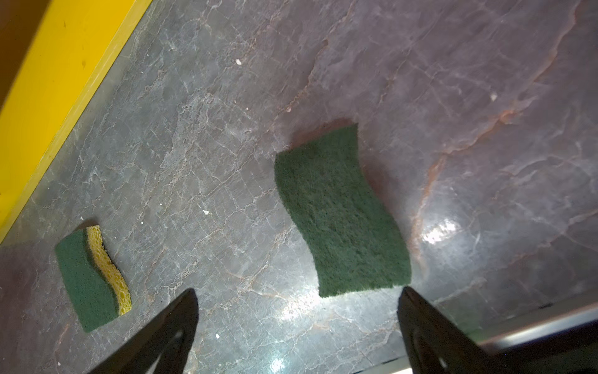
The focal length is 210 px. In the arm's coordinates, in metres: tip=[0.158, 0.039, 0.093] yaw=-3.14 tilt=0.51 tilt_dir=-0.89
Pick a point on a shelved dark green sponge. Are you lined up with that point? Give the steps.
Shelved dark green sponge: at (347, 227)
Going straight down, the gripper lands at: (325, 249)
Error right in the picture ≈ 0.015 m
Error up in the picture ≈ 0.016 m
Picture right, in the arm's axes = (cos(yaw), sin(yaw)) = (cos(-3.14), sin(-3.14)) = (-1.000, -0.002)
Picture up, in the arm's axes = (-sin(yaw), cos(yaw)) = (0.002, -1.000)
Move = error right × picture right + error up × picture up = 0.015 × (-1.000, -0.002) + 0.016 × (0.002, -1.000) = (-0.015, -0.016) m
Target = tip + move = (0.158, 0.039) + (-0.015, -0.016) = (0.143, 0.023) m
Distance to move = √((-0.015)² + (-0.016)²) = 0.022 m
Lined up (within 0.02 m)? 0.022 ≥ 0.02, so no
